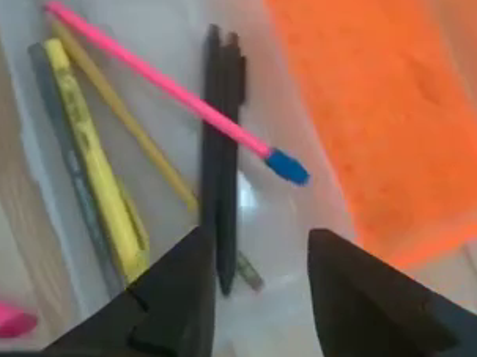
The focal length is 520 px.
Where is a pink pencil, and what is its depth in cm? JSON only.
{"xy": [284, 164], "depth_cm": 25.8}
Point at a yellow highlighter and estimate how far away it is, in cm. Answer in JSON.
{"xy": [123, 225], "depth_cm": 25.3}
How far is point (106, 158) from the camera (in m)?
0.269
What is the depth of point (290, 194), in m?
0.282
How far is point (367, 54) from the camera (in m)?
0.315
